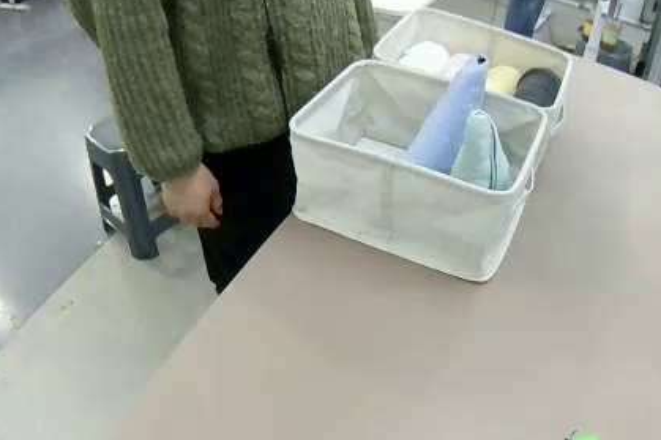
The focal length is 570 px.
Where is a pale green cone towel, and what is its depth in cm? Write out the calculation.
Position in the image: (483, 155)
Opposite edges: (478, 186), (495, 128)
Span in the image = sqrt((495 - 478)^2 + (186 - 128)^2) = 60 px
Physical span: about 6.6 cm
Distance = focal length * physical span / span in the image = 570 * 6.6 / 60 = 62.7 cm
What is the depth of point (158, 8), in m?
0.631
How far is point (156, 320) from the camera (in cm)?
173.6
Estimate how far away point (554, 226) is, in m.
0.761
